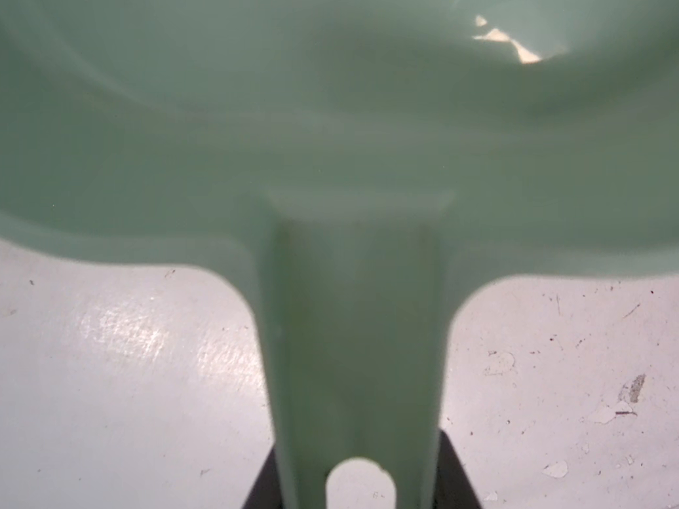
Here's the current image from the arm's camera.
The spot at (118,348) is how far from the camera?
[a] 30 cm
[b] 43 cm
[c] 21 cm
c
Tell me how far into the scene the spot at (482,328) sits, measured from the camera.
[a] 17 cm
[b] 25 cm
b
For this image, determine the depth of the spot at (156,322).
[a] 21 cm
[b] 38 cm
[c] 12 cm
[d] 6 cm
a
